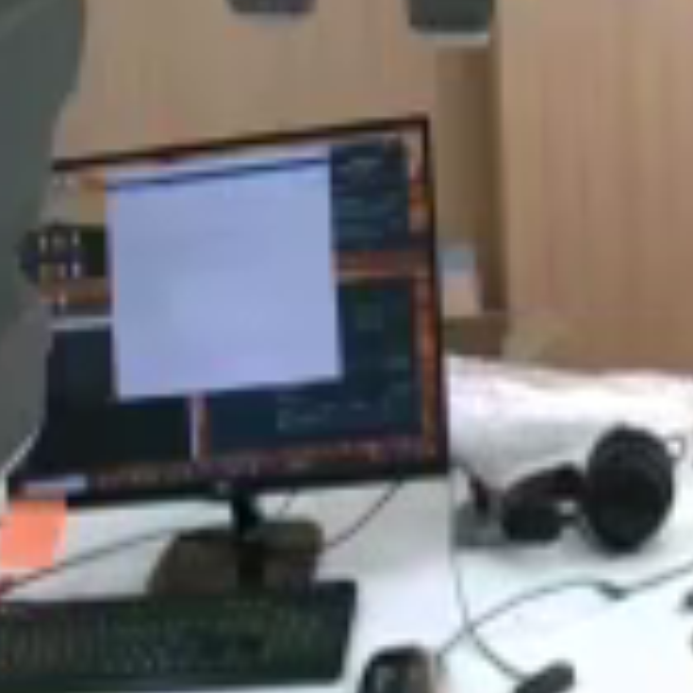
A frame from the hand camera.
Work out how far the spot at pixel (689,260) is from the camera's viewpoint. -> Its depth is about 102.8 in.
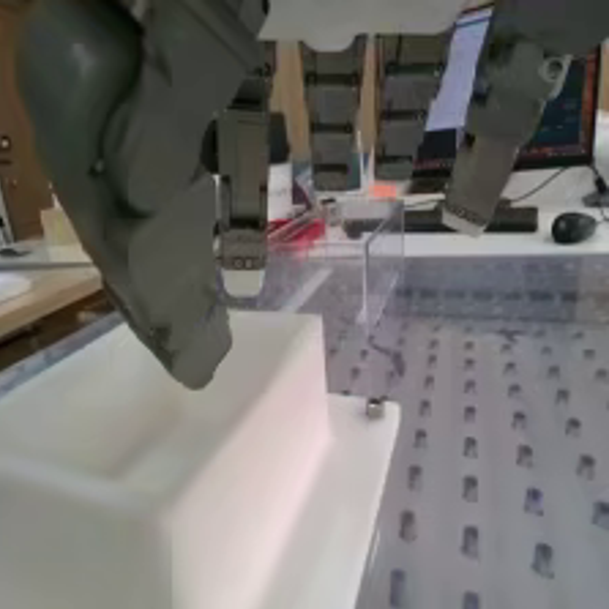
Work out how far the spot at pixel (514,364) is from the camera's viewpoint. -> Its depth is about 9.6 in.
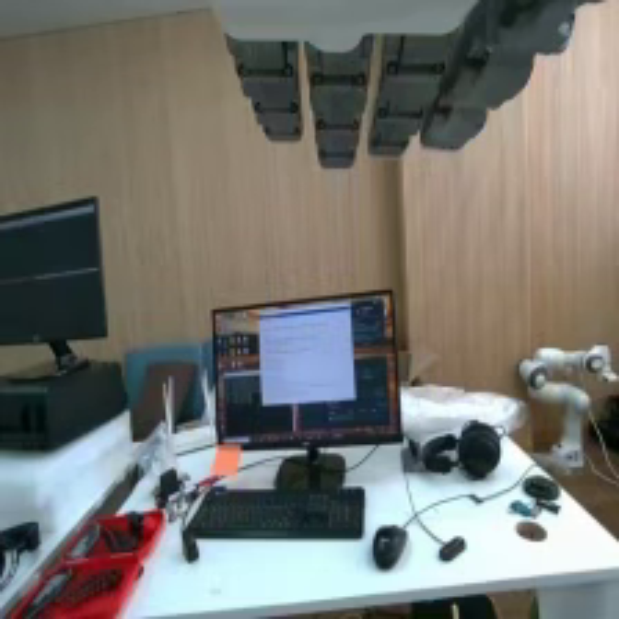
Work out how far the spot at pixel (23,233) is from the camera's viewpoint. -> Its depth is about 48.0 in.
